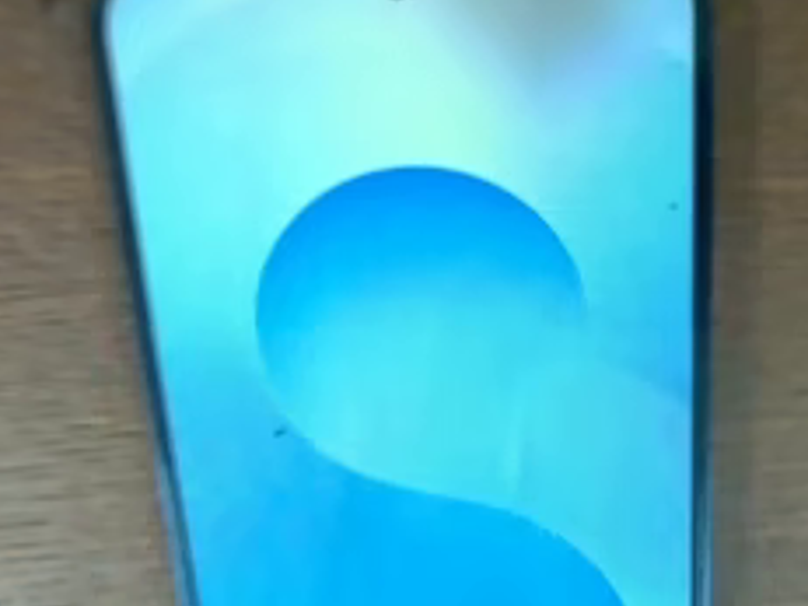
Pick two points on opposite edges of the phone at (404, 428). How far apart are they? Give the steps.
Actual size ≈ 7.2 cm
Edge pixels: (166, 433), (701, 422)
Size in the image = √((701 - 166)² + (433 - 422)²) = 535 px
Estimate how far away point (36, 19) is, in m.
0.145
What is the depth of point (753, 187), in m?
0.152
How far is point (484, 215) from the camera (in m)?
0.143
